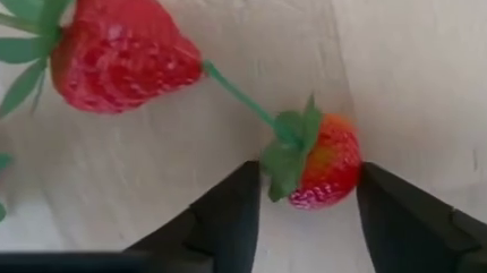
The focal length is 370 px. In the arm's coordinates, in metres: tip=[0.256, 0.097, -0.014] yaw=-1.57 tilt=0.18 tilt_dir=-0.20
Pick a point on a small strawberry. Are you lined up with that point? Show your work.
Small strawberry: pixel (316, 160)
Where the gripper would land: (313, 178)
Error right in the picture ≈ -0.001 m
Error up in the picture ≈ 0.008 m
Picture right, in the arm's axes = (cos(yaw), sin(yaw)) = (cos(-1.57), sin(-1.57)) = (0.001, -1.000)
Picture up, in the arm's axes = (-sin(yaw), cos(yaw)) = (1.000, 0.001)
Move = error right * picture right + error up * picture up = -0.001 * (0.001, -1.000) + 0.008 * (1.000, 0.001) = (0.008, 0.001) m
Target = tip + move = (0.256, 0.097) + (0.008, 0.001) = (0.264, 0.098) m
Distance to move = sqrt(0.008^2 + 0.001^2) = 0.008 m
Lined up (within 0.02 m)? 0.008 < 0.02, so yes
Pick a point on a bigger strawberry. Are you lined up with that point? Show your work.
Bigger strawberry: pixel (121, 42)
Where the gripper would land: (313, 178)
Error right in the picture ≈ -0.044 m
Error up in the picture ≈ 0.039 m
Picture right, in the arm's axes = (cos(yaw), sin(yaw)) = (cos(-1.57), sin(-1.57)) = (0.001, -1.000)
Picture up, in the arm's axes = (-sin(yaw), cos(yaw)) = (1.000, 0.001)
Move = error right * picture right + error up * picture up = -0.044 * (0.001, -1.000) + 0.039 * (1.000, 0.001) = (0.039, 0.044) m
Target = tip + move = (0.256, 0.097) + (0.039, 0.044) = (0.295, 0.141) m
Distance to move = sqrt(0.039^2 + 0.044^2) = 0.059 m
Lined up (within 0.02 m)? 0.059 >= 0.02, so no
